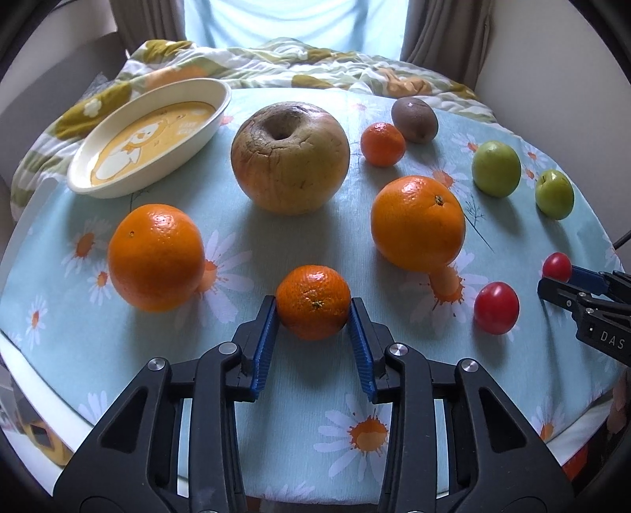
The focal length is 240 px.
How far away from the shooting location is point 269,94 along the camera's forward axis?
10.52 inches

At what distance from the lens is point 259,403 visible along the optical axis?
3.95 inches

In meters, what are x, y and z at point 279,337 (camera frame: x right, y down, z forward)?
(-0.018, 0.051, 0.120)

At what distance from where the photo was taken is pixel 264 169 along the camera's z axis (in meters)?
0.118

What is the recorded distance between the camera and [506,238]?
16.0 centimetres

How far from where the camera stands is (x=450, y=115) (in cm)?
27.0

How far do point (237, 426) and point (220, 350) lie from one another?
2.32 inches

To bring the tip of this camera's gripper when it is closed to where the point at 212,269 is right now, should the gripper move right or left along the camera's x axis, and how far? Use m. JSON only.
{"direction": "left", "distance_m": 0.062}

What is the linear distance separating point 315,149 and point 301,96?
0.201 metres

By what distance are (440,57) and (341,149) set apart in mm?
1434

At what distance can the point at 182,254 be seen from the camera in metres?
0.103

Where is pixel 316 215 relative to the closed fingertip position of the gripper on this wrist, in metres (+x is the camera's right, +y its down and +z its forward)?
(0.002, -0.052, 0.033)

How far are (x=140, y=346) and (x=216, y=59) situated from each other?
0.924 metres

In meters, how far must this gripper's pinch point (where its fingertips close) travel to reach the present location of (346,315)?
0.028

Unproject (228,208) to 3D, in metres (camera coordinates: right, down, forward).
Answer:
(-0.061, -0.024, 0.165)

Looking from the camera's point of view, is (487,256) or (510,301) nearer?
(510,301)

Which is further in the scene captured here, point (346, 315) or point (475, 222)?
point (475, 222)

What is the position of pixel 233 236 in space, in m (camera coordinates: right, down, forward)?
(-0.052, -0.003, 0.153)

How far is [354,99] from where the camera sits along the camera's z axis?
0.265 m

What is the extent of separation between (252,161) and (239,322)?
8.6cm

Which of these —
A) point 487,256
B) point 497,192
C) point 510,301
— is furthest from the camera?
point 497,192

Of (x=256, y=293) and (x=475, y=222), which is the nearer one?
(x=256, y=293)

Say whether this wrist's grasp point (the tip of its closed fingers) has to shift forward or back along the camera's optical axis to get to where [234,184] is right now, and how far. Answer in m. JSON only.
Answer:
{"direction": "forward", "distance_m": 0.048}

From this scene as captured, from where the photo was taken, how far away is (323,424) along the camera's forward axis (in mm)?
95

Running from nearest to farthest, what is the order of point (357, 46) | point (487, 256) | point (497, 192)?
point (487, 256) < point (497, 192) < point (357, 46)

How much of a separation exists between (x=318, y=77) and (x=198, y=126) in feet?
2.322

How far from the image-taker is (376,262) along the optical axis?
146mm
